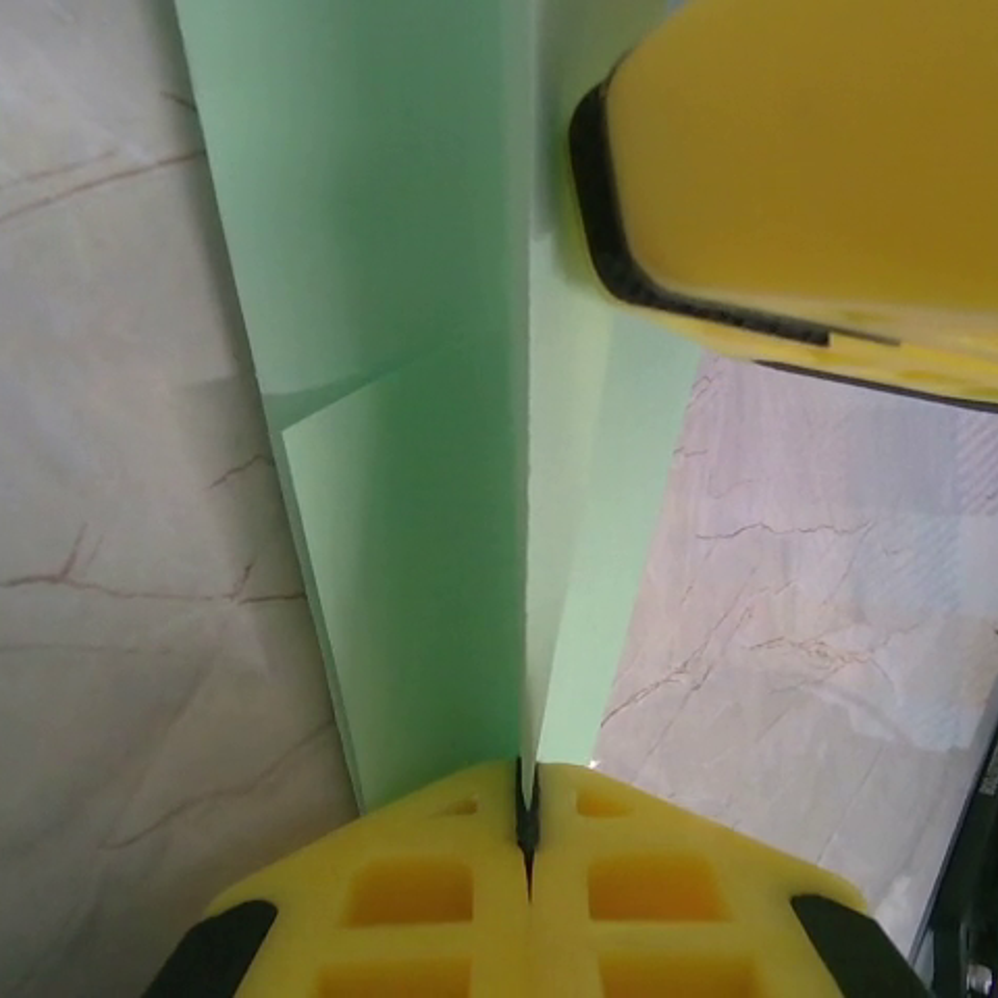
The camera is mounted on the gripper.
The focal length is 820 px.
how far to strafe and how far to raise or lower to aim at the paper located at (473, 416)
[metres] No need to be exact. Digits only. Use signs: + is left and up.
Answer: [0.01, 0.04]
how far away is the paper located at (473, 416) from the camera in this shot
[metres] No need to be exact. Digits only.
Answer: 0.09
